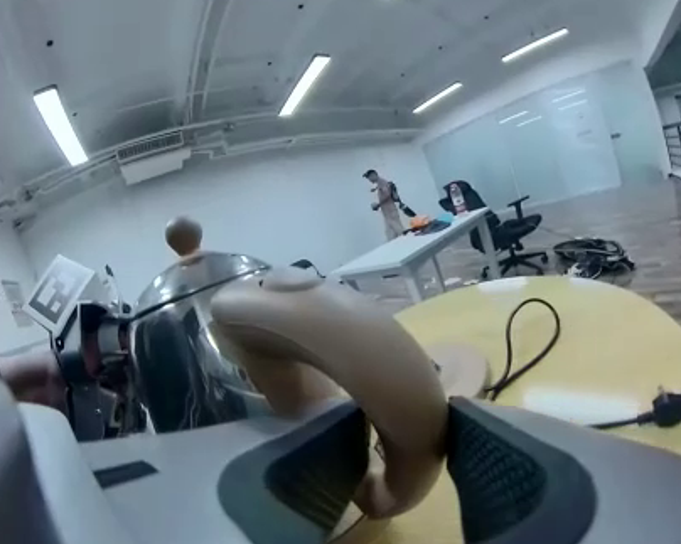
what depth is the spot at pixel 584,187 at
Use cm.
347.6 cm
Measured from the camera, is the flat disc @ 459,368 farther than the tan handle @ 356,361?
yep
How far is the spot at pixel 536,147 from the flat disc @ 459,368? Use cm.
601.8 cm
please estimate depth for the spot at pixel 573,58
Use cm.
264.7 cm
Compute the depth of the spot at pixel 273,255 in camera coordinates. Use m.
4.435 m
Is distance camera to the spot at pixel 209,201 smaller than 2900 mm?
nope
